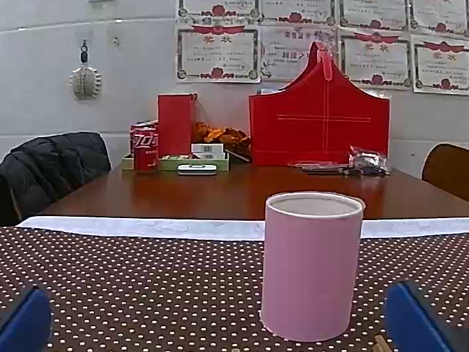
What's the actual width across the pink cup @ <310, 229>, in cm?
The estimated width of the pink cup @ <310, 229> is 7.4 centimeters.

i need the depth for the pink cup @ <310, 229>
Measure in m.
Along the camera's viewing axis, the pink cup @ <310, 229> is 0.290 meters out.

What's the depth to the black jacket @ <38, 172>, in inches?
The camera is separated from the black jacket @ <38, 172> by 33.0 inches.

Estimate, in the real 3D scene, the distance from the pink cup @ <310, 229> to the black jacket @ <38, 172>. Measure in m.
As the crow flies, the pink cup @ <310, 229> to the black jacket @ <38, 172> is 0.715 meters.

